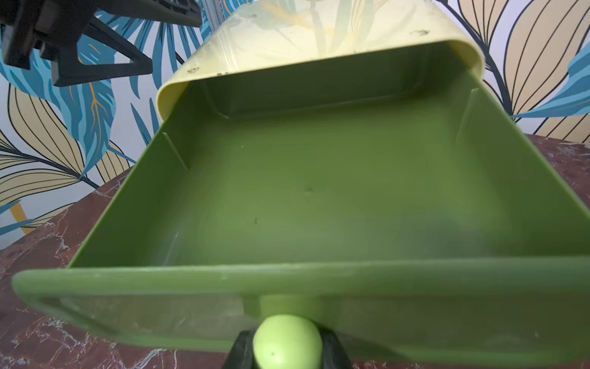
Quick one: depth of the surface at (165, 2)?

~0.169 m.

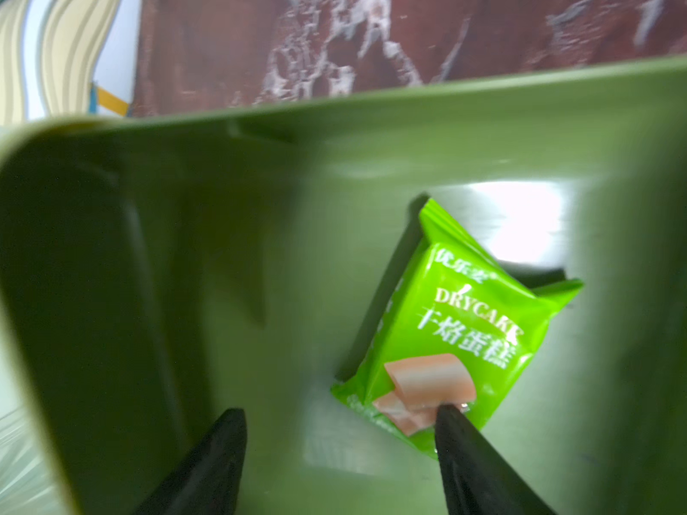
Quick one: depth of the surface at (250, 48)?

~0.267 m.

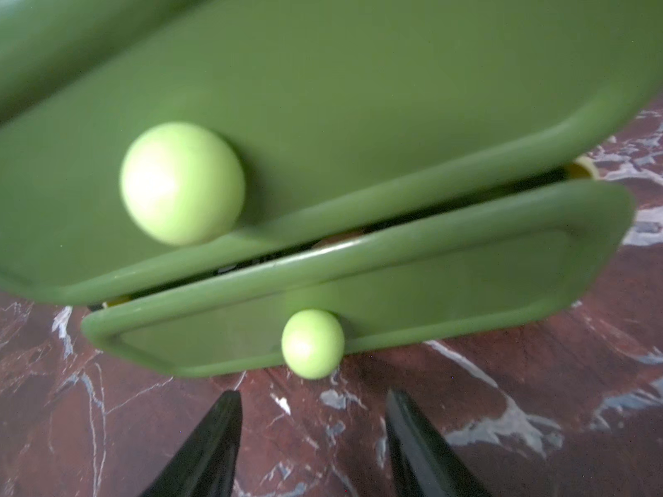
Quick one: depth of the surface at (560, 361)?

~0.116 m.

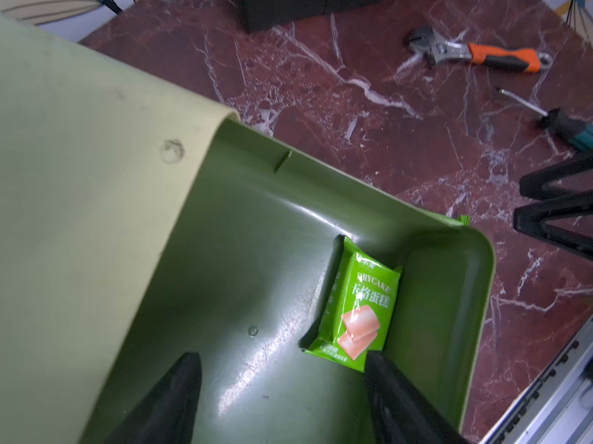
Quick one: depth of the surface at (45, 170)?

~0.086 m.

